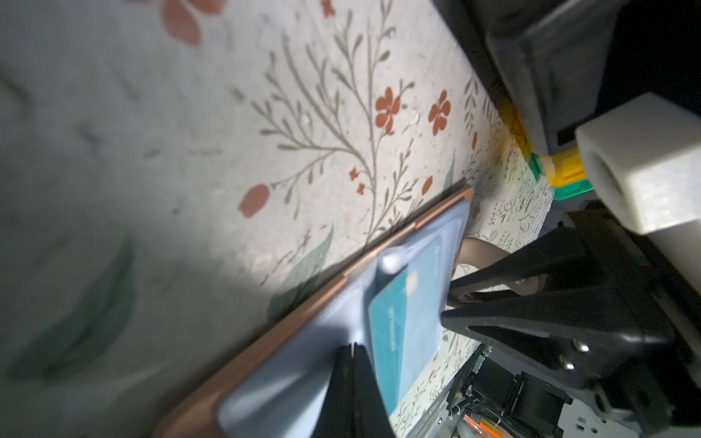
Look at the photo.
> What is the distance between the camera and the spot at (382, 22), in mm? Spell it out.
Sixty-seven millimetres.
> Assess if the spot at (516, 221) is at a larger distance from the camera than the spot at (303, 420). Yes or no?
Yes.
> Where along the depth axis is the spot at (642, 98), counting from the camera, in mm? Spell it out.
Seventy-nine millimetres.
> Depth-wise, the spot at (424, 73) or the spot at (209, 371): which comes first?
The spot at (209, 371).
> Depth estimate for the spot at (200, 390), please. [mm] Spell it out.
Sixty millimetres.
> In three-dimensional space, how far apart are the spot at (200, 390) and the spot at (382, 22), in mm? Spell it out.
One hundred one millimetres.
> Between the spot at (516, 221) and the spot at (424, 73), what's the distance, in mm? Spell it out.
Three hundred six millimetres.
